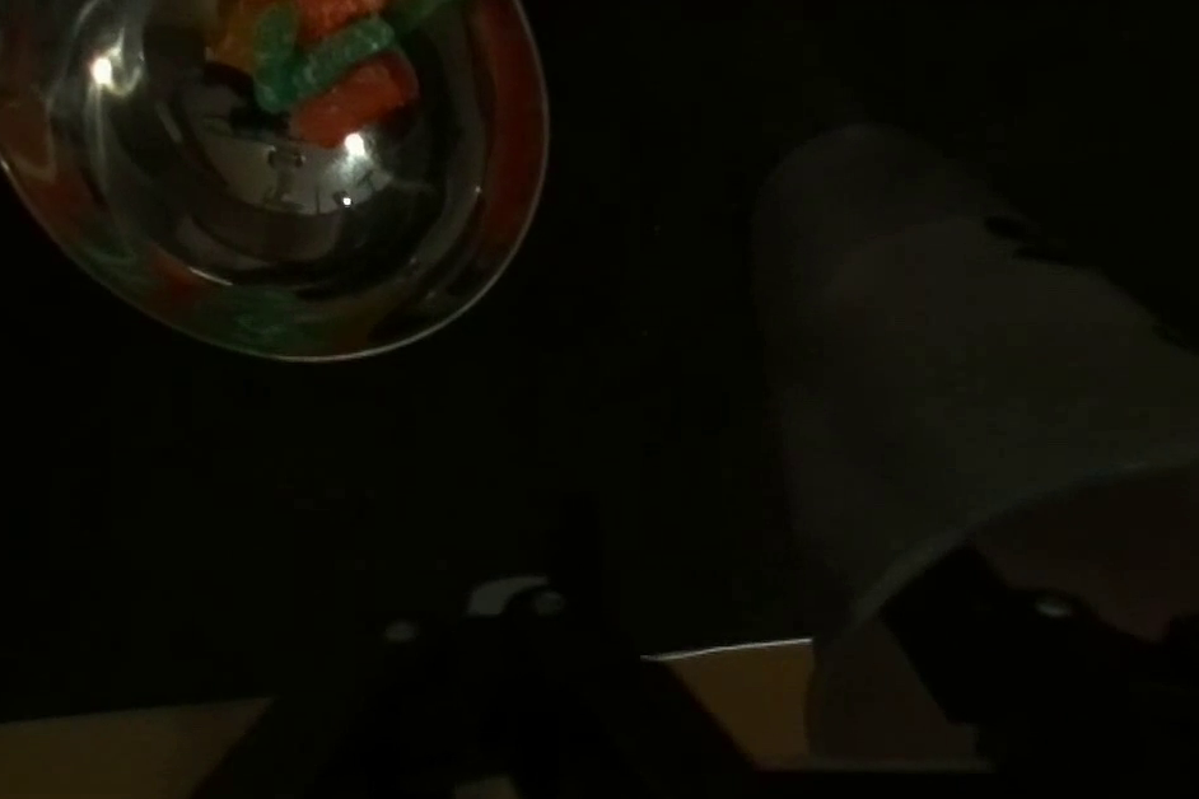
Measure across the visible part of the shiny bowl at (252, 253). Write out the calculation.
Actual size ≈ 11.9 cm
Edges: (10, 181), (544, 181)
Size in the image = 544 - 10 = 534 px
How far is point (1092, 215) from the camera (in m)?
0.280
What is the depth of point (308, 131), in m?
0.238
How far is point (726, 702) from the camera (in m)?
0.379
